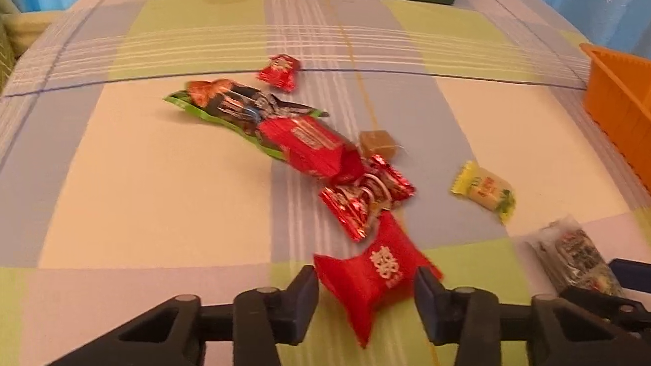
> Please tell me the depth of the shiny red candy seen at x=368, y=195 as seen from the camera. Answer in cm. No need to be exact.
Roughly 21 centimeters from the viewpoint.
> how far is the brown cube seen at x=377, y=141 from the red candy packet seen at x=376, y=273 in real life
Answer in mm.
Just about 102 millimeters.
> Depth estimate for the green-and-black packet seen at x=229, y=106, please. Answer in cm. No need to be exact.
I'd estimate 23 centimeters.
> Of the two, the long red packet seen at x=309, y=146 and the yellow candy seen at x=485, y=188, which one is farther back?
It's the yellow candy.
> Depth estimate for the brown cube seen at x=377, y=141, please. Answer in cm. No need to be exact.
The brown cube seen at x=377, y=141 sits about 24 centimeters away.
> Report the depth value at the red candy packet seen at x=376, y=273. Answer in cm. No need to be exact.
17 centimeters, roughly.
